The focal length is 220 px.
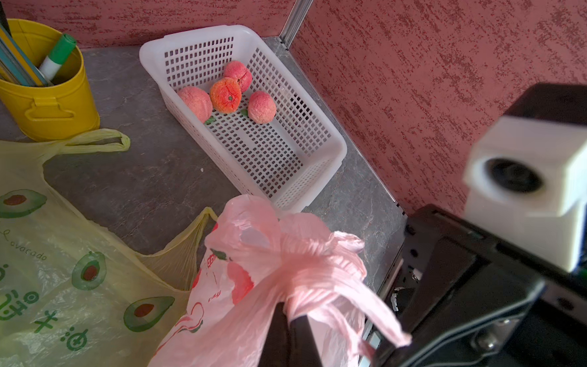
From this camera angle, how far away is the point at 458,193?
643 millimetres

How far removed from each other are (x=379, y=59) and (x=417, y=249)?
61.7 centimetres

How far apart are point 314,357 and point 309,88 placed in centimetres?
71.5

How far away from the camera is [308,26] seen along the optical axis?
73.1 cm

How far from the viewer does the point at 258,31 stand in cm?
68.1

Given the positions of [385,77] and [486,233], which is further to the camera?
[385,77]

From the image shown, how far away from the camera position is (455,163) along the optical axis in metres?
0.619

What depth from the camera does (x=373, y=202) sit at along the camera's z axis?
64.4 centimetres

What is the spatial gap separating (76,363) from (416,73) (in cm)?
80.8

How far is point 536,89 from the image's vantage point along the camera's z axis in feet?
0.328

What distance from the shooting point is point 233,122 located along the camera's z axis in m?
0.493

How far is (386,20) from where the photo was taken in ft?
1.941

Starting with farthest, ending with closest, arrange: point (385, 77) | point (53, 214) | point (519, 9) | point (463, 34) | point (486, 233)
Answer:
point (385, 77) → point (463, 34) → point (519, 9) → point (53, 214) → point (486, 233)

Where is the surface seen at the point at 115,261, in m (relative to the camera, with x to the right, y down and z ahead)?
(-0.226, 0.093, 0.277)

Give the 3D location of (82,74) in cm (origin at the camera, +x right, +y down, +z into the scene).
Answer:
(-26.8, -12.9, 27.8)

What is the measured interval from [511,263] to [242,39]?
0.547m

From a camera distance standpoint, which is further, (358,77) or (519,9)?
(358,77)

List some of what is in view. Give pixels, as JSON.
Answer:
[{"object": "gathered pink handle", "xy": [316, 274]}]
